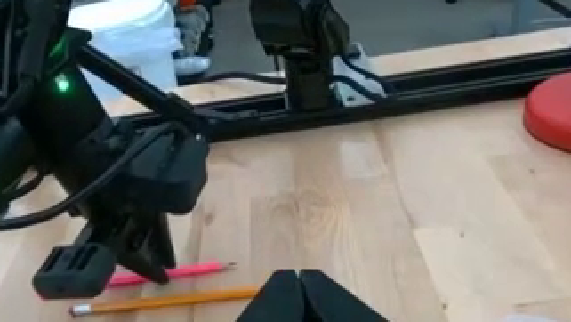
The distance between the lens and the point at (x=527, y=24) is 296.3 cm.
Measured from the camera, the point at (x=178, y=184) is 38.7 cm away.
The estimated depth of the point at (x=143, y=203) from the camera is 39.8 cm.
